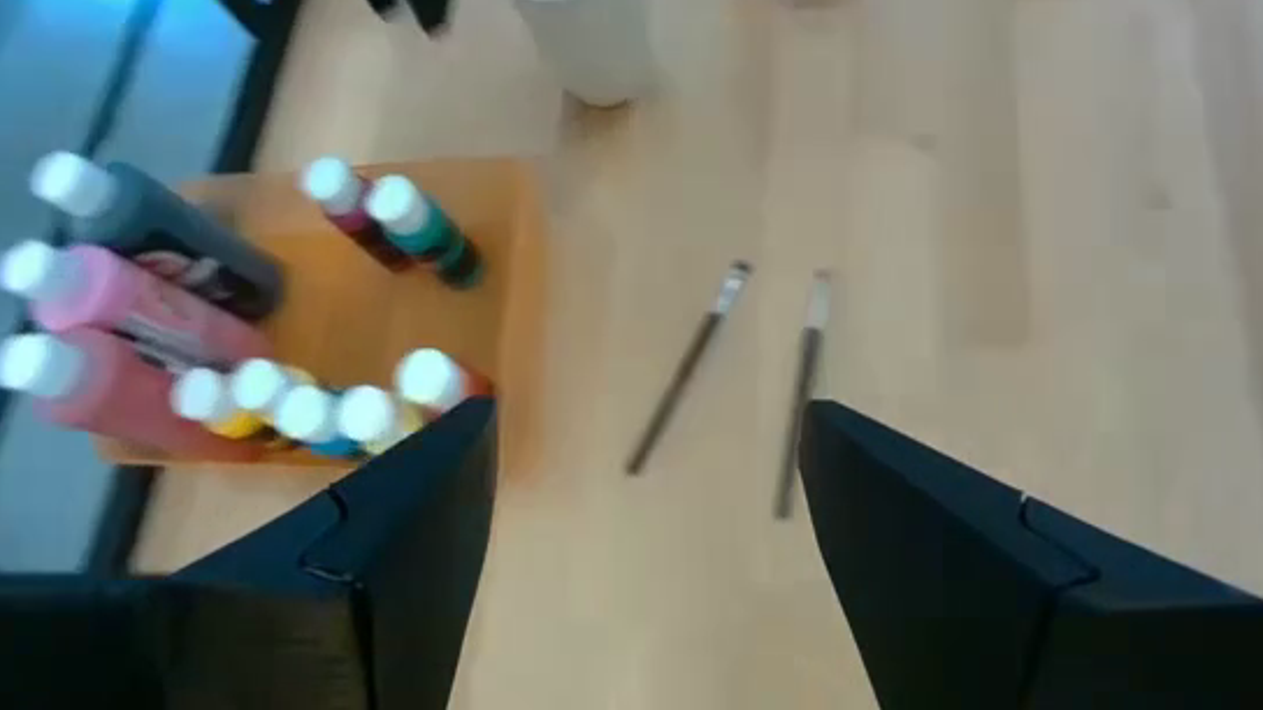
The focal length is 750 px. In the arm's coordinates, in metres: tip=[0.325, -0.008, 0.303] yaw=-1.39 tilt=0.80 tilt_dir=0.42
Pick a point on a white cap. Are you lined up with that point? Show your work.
White cap: at (73, 184)
Going straight down, the gripper lands at: (742, 579)
Gap right in the image ≈ -0.312 m
Gap up in the image ≈ 0.181 m
Image right, in the arm's axes = (cos(yaw), sin(yaw)) = (cos(-1.39), sin(-1.39)) = (0.180, -0.984)
Image up, in the arm's axes = (-sin(yaw), cos(yaw)) = (0.984, 0.180)
Move = gap right × image right + gap up × image up = -0.312 × (0.180, -0.984) + 0.181 × (0.984, 0.180) = (0.122, 0.340) m
Goal = tip + move = (0.325, -0.008) + (0.122, 0.340) = (0.447, 0.332) m
Distance to move = √(0.122² + 0.340²) = 0.361 m
Lined up (within 0.02 m)? 0.361 ≥ 0.02, so no
